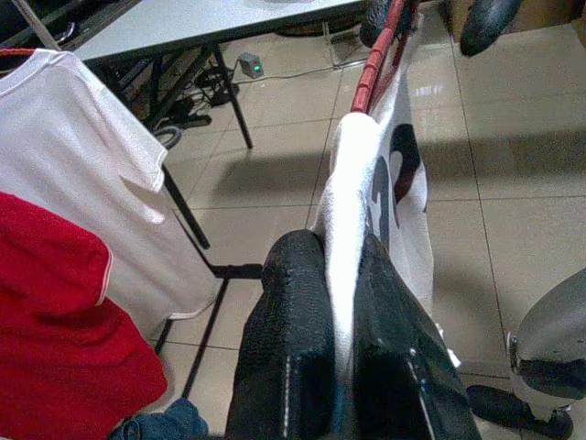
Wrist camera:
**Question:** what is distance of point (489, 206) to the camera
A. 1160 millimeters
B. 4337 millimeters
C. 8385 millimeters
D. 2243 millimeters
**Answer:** A.

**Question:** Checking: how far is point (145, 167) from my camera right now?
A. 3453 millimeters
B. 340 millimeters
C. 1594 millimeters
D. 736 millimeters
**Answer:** D.

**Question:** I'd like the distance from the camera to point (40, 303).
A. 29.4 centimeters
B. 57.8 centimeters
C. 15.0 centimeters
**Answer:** B.

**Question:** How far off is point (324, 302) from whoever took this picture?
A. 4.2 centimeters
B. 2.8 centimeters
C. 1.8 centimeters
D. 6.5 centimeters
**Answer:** D.

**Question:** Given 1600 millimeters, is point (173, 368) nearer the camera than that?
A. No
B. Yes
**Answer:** B.

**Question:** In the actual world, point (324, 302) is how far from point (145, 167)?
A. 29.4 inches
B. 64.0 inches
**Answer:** A.

